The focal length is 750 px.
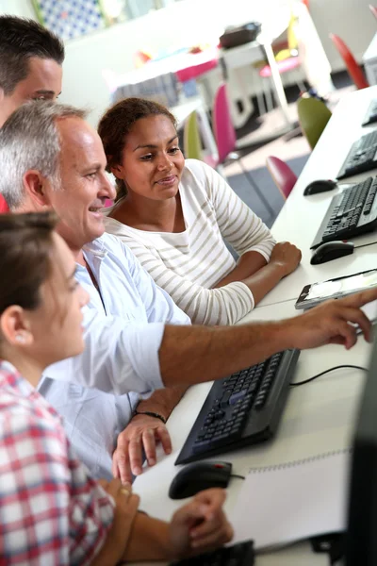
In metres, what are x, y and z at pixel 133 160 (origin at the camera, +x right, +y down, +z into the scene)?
(-0.16, -0.36, 2.23)

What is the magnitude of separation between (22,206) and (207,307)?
0.62 m

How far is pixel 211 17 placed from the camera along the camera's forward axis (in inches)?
348

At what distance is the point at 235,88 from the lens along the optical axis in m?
8.80

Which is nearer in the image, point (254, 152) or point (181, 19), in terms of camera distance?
point (254, 152)

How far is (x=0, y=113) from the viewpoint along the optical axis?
216 centimetres

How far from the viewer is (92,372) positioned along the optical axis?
137cm

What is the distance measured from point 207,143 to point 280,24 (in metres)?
3.06

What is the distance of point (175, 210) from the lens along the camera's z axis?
7.70ft

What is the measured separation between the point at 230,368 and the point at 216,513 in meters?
0.33

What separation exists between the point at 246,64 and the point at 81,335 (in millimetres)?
7413

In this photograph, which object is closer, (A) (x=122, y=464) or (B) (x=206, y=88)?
(A) (x=122, y=464)

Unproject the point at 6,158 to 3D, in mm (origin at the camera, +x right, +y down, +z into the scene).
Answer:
(-393, -267, 1614)

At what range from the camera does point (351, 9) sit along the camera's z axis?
8.66m

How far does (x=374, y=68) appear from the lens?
4.06 metres

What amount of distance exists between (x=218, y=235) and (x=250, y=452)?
4.00ft

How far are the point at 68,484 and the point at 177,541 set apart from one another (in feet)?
0.67

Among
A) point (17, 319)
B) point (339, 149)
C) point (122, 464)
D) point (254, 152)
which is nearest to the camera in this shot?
point (17, 319)

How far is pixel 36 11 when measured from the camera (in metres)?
9.08

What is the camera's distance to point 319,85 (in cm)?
792

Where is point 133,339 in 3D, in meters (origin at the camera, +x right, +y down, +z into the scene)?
(-0.10, 0.10, 1.33)

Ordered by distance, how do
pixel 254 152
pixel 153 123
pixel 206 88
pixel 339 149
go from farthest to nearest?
pixel 206 88
pixel 254 152
pixel 339 149
pixel 153 123

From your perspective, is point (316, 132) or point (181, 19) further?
point (181, 19)
